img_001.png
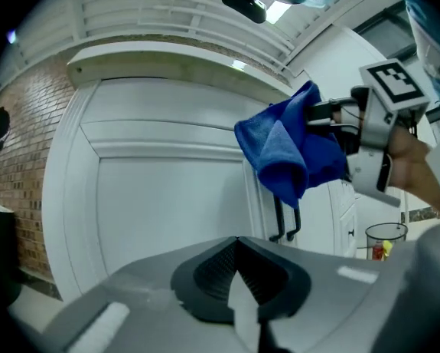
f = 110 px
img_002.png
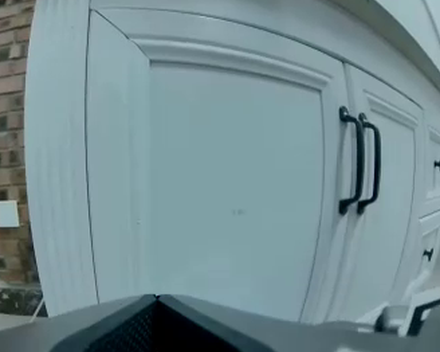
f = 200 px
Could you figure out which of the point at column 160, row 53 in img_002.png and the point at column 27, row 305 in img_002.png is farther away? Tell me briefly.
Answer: The more distant is the point at column 27, row 305 in img_002.png.
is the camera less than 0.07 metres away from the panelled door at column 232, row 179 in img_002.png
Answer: No
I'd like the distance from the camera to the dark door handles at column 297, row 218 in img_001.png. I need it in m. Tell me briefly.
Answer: Approximately 0.146 metres.
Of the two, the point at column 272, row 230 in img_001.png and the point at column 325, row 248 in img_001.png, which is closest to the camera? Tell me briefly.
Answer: The point at column 272, row 230 in img_001.png sits closer.
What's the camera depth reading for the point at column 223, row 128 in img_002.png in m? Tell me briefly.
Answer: Around 0.177 metres.
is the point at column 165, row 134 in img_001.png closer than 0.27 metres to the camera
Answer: Yes
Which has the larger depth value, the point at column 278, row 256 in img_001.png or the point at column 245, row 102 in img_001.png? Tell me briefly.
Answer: The point at column 245, row 102 in img_001.png is the more distant one.
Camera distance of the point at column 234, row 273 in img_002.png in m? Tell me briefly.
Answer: The camera is 0.190 metres from the point at column 234, row 273 in img_002.png.
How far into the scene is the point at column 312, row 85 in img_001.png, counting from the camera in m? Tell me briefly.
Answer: Roughly 0.096 metres.
